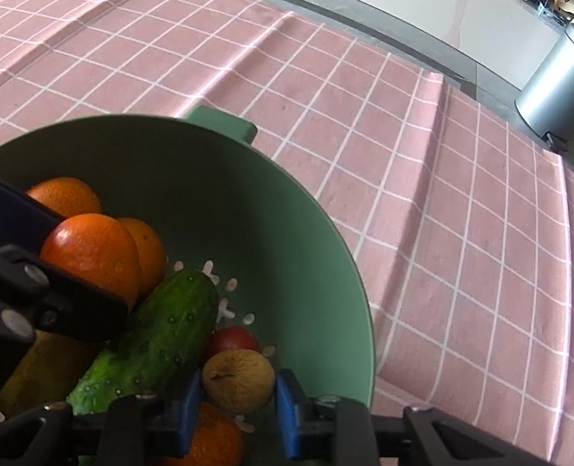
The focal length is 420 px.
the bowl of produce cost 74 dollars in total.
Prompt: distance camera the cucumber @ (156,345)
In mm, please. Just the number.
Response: 148

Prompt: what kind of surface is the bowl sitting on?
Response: it's on a pink tiled counter with pale grout lines.

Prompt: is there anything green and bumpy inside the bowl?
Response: yes, there is

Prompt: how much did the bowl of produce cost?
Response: it cost 74 dollars.

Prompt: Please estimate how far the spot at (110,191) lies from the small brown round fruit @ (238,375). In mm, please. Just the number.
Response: 114

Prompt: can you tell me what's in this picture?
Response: a black gripper is reaching into a green bowl holding a cucumber, some round orange-red produce and a small tan round item, on a pink tiled surface.

